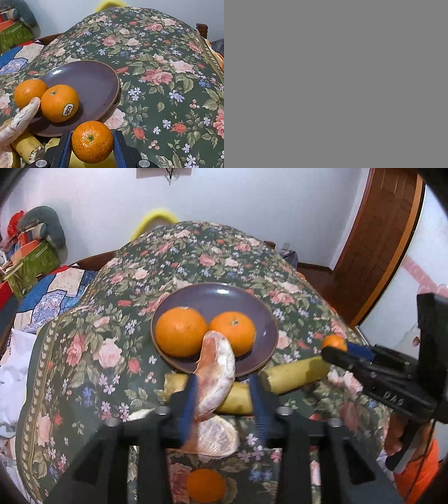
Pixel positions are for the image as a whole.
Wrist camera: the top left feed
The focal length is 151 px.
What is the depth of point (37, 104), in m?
0.211
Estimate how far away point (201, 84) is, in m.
0.225
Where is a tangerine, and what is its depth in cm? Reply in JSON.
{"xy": [93, 142], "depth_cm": 10.2}
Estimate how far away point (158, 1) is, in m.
1.041
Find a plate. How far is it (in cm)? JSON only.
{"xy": [95, 81], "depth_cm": 28.8}
